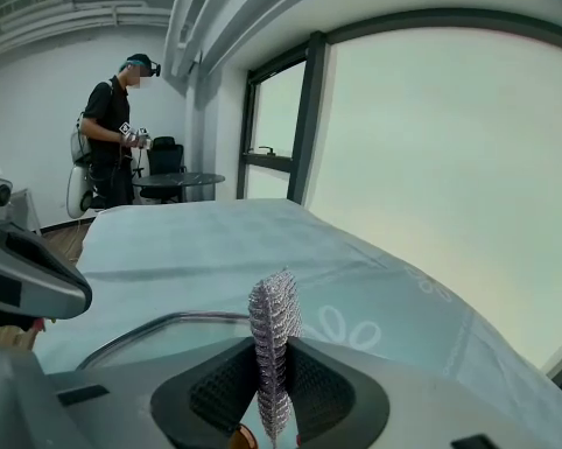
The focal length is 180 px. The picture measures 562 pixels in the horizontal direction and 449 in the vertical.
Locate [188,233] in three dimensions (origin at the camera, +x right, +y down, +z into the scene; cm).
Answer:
(-22.5, 1.9, 39.4)

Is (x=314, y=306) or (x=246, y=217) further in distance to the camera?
(x=246, y=217)

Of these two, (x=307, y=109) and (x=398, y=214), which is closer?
(x=398, y=214)

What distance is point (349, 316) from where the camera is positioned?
0.774ft

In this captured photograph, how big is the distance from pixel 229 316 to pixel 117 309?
16.2 cm

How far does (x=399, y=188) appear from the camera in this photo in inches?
28.52

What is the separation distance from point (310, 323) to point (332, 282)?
112 mm

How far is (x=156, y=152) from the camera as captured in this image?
2073 mm

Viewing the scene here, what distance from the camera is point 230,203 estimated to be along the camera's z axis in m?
0.680

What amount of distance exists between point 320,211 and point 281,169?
1.603ft

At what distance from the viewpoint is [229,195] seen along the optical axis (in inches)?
77.33

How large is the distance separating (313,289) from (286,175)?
119.6 centimetres

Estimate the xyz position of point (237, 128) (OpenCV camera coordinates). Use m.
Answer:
(-0.444, -1.017, 1.734)

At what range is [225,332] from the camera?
0.179 metres

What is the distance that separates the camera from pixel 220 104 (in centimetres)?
155.4

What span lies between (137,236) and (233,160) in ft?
5.474

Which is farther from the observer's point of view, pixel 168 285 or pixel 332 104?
pixel 332 104

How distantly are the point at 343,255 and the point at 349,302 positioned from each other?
0.531 ft

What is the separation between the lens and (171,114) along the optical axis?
6.754 feet

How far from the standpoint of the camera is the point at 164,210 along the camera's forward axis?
52.2cm

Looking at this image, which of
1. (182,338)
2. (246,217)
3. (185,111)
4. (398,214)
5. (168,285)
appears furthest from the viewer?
(185,111)

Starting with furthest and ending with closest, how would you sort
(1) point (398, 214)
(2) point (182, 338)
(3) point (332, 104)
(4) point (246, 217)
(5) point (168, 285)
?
(3) point (332, 104), (1) point (398, 214), (4) point (246, 217), (5) point (168, 285), (2) point (182, 338)

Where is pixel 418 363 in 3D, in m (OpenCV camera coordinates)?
(0.195, 0.182, 0.163)
